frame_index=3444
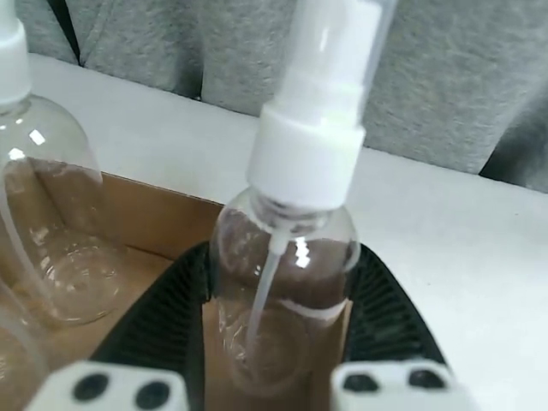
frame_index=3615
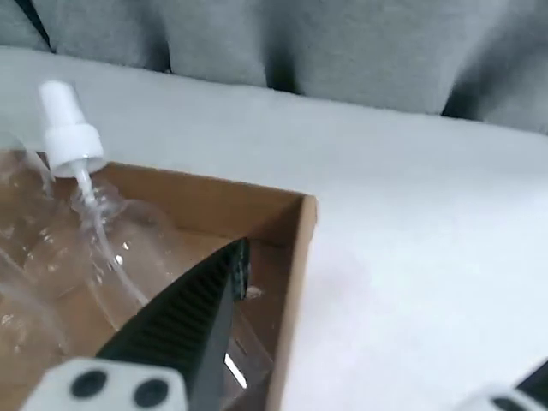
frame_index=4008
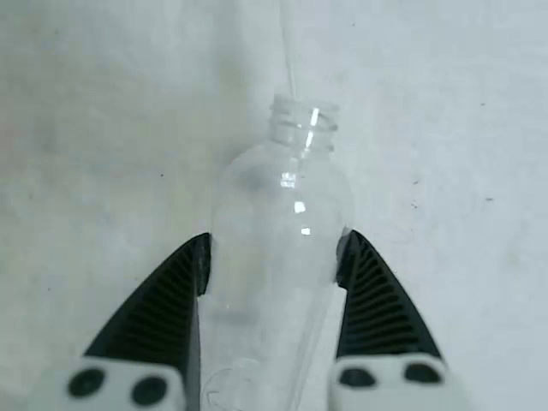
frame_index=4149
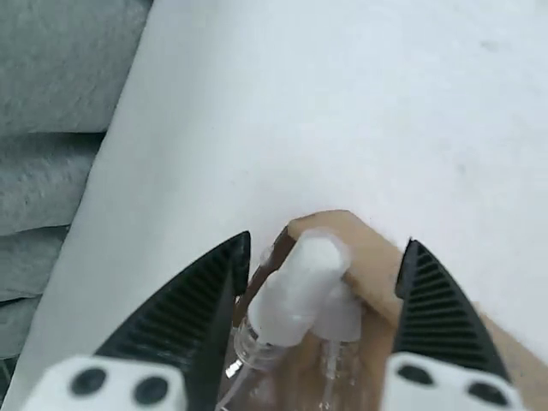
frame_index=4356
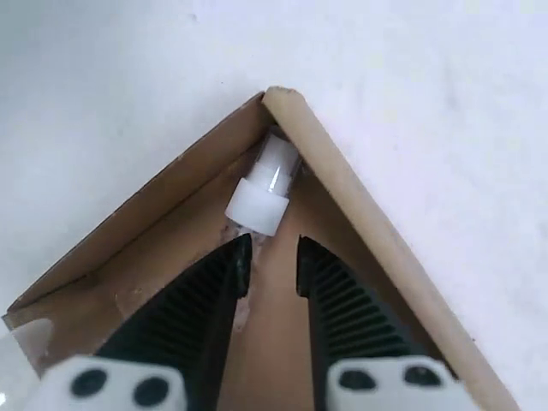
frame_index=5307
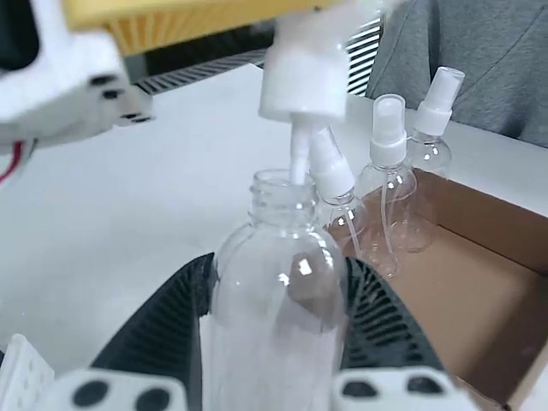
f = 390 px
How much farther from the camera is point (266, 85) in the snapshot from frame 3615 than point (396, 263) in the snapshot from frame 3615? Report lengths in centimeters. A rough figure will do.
Approximately 8 cm
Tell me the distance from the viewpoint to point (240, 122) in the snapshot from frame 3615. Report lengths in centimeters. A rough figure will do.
Approximately 28 cm
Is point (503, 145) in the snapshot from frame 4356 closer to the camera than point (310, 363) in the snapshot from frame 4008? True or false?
True
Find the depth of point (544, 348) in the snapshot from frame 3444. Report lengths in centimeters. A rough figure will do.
Approximately 19 cm
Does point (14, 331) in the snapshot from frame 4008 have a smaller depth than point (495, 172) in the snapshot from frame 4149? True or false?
False
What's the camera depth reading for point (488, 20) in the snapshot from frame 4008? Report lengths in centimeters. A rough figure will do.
Approximately 14 cm
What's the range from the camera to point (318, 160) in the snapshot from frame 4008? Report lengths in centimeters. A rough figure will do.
Approximately 15 cm
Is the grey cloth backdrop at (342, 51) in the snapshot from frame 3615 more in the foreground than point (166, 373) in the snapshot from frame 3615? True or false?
False
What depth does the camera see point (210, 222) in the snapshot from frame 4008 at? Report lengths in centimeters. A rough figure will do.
Approximately 16 cm
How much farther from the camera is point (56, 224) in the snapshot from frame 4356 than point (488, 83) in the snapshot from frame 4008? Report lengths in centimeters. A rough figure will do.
8 cm
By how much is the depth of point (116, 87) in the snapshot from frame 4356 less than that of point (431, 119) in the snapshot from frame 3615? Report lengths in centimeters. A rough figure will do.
8 cm
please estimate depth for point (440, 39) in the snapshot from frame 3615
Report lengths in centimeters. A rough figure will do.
Approximately 23 cm
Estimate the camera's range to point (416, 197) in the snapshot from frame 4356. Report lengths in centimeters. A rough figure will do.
Approximately 17 cm
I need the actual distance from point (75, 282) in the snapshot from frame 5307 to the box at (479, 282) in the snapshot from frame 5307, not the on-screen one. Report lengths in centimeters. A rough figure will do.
Approximately 34 cm
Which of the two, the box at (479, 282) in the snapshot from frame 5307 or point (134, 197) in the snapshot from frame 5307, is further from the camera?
Point (134, 197) in the snapshot from frame 5307
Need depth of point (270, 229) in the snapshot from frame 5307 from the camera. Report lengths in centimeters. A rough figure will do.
Approximately 11 cm
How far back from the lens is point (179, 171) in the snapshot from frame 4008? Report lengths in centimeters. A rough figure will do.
Approximately 15 cm
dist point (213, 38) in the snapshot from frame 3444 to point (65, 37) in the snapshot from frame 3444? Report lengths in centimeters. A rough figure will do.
Approximately 13 cm
